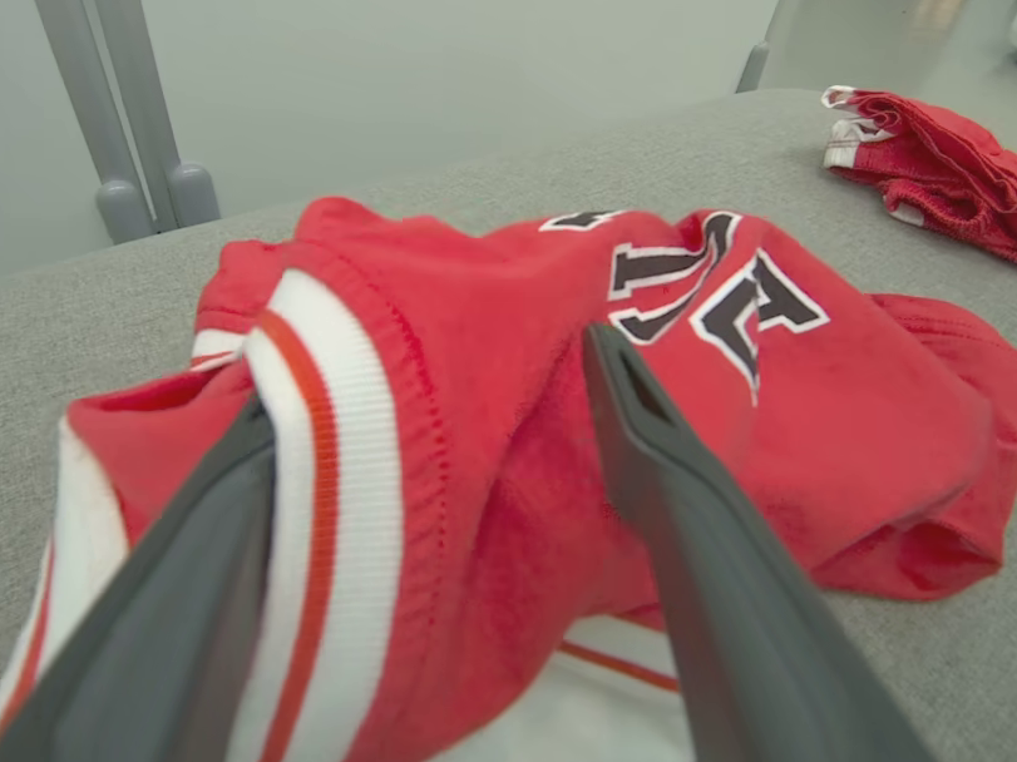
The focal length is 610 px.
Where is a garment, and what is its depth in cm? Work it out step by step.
Position in the image: (963, 188)
Endpoints: (946, 235), (988, 131)
Size in the image = sqrt((988 - 946)^2 + (235 - 131)^2) = 112 px
Real size: about 6.1 cm
Depth = focal length * real size / size in the image = 610 * 6.1 / 112 = 33.2 cm
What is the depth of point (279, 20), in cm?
59.0
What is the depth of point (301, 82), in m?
0.639
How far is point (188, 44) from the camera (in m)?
0.560
